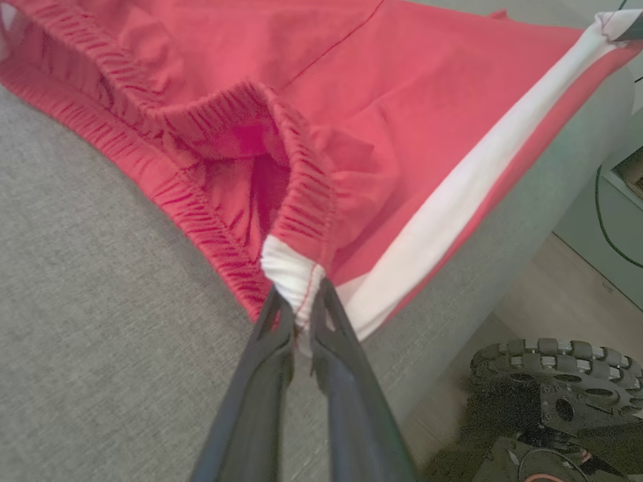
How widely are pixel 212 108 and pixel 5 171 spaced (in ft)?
0.28

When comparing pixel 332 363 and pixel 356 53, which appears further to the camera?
pixel 356 53

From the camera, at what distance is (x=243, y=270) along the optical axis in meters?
0.13

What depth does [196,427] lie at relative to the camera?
4.60 inches

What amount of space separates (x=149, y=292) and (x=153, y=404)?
4.0 centimetres

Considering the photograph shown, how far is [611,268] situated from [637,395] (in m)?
0.43

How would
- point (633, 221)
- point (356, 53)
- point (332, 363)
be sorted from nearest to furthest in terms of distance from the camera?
point (332, 363) → point (356, 53) → point (633, 221)

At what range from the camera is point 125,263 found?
12.7 centimetres

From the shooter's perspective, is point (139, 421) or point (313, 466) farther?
point (313, 466)

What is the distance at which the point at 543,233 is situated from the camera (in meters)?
0.26

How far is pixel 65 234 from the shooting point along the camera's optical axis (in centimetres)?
12.3

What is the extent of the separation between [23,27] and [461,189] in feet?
0.62

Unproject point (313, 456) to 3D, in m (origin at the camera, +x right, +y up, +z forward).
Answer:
(-0.003, -0.086, 0.133)

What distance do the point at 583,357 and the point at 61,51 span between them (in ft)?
1.72

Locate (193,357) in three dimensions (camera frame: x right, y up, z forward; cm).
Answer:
(-4.8, -4.4, 12.4)

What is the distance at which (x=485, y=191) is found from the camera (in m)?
0.14

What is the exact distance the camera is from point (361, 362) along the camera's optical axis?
0.07m

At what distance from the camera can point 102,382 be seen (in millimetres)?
110

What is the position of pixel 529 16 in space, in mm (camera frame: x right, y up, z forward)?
(233, 253, 400)

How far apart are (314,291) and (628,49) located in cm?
27.8

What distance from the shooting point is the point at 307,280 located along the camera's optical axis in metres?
0.09

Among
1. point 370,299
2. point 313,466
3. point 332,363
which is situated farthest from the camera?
point 313,466

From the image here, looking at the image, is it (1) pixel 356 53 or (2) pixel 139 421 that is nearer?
(2) pixel 139 421
